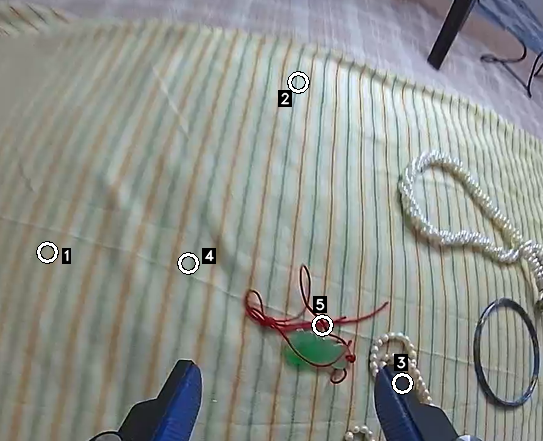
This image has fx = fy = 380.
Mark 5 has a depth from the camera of 16.9 cm.
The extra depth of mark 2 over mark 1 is 8.9 cm.
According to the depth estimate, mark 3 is 9.2 cm from the camera.
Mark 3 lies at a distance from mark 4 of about 10.6 cm.
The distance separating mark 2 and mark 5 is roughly 15.5 cm.
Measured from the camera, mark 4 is 16.4 cm away.
